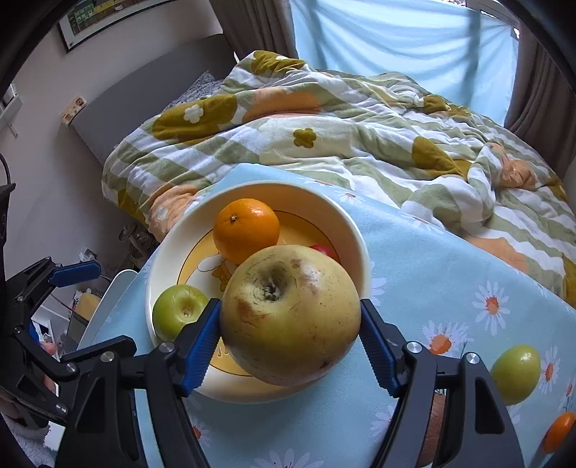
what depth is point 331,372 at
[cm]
15.2
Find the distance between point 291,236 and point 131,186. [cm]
76.9
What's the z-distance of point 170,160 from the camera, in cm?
63.2
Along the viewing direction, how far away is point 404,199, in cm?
42.1
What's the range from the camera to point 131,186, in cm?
65.7
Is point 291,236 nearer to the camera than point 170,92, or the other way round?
point 291,236
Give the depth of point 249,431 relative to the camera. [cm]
13.4
